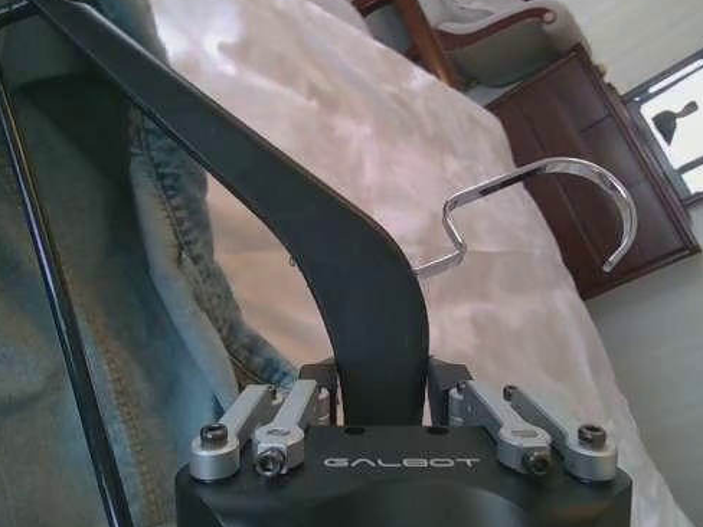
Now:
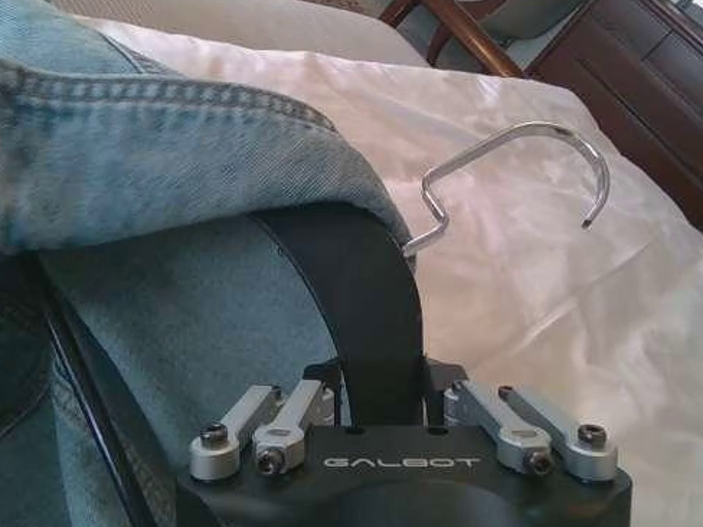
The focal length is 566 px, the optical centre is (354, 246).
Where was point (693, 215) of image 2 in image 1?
[579, 285]
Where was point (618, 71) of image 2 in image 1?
[556, 136]
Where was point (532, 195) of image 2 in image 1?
[421, 168]
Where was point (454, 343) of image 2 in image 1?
hidden
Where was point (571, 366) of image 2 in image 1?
hidden
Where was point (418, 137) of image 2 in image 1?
[333, 76]
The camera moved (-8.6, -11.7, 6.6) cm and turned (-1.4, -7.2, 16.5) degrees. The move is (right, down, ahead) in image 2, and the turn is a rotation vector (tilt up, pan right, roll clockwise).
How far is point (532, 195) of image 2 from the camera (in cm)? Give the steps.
Same point in image 1: (421, 168)
Lens distortion: small
Corrected for the turn = (421, 168) rotated by (1.4, 7.2, -16.5) degrees = (466, 126)
Shift in y = 126 - 195 = -69 px
Pixels from centre = 126 - 246 = -120 px
Depth = (focal length * move down - pixels from centre * move ahead) / shift = (566 * (-11.7) - (-120) * 6.6) / (-69) = (-6622.2 - (-792)) / (-69) = -5830.2 / (-69) = 84.5 cm
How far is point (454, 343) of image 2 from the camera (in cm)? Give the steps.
Same point in image 1: hidden, so can't triangulate
Depth ≈ 50.0 cm
